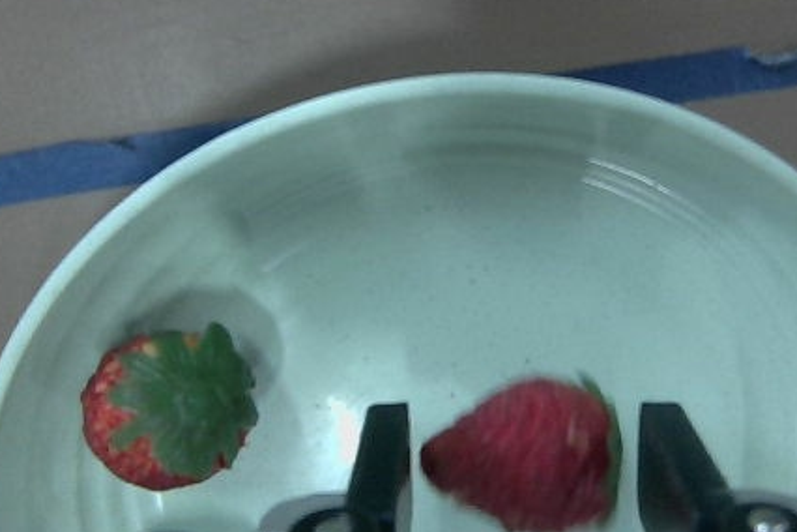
left or right of the gripper, the strawberry at (165, 399)?
Answer:
left
tell me up or down in the wrist image to point at the strawberry at (165, 399)
Answer:
up
